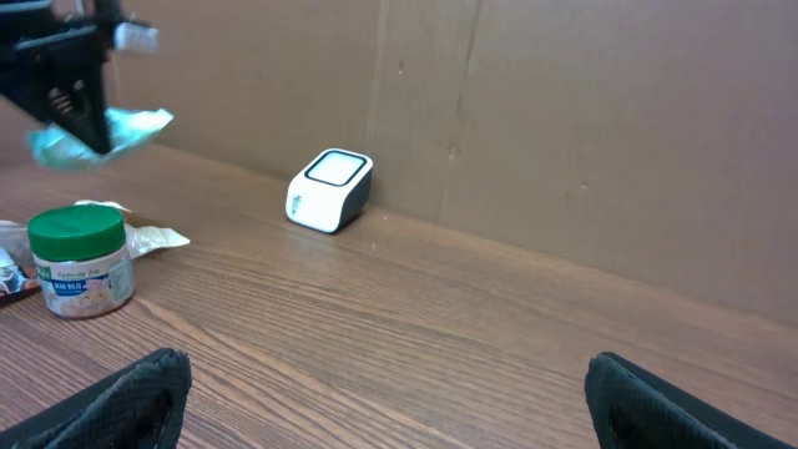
Distance from the jaw tips to the tissue packet at 62,154 along the approach axis in centimeters? Answer in JSON. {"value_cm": 28.0}
